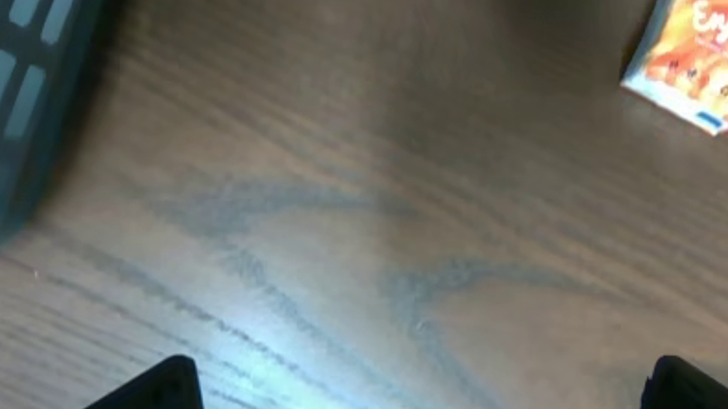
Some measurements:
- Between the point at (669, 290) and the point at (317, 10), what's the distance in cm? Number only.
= 20.4
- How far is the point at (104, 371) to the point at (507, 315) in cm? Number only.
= 17.5
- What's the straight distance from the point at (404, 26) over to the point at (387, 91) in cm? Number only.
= 3.1
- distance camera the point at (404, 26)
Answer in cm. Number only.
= 26.9
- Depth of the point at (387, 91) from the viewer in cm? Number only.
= 26.8
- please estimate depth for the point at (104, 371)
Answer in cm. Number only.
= 26.7
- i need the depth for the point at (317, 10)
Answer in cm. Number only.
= 27.0
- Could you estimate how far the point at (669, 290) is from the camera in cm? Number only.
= 26.1
